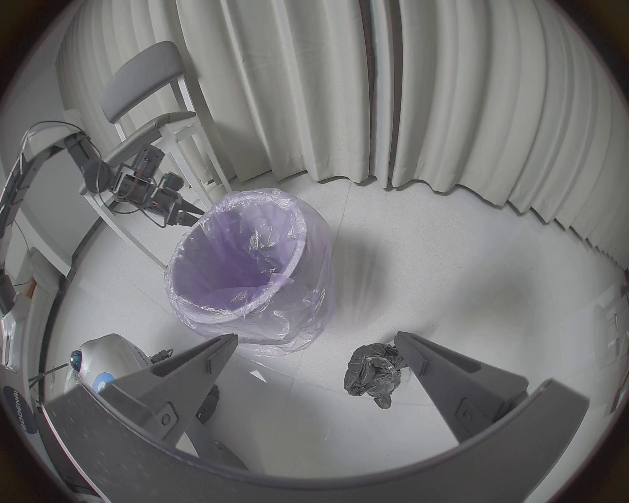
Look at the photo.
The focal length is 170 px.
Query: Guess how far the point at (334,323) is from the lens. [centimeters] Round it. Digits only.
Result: 37
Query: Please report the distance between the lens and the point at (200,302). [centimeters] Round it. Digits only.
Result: 18
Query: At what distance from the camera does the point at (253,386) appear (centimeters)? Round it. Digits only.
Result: 30
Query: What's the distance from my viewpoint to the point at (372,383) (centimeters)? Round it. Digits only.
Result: 17
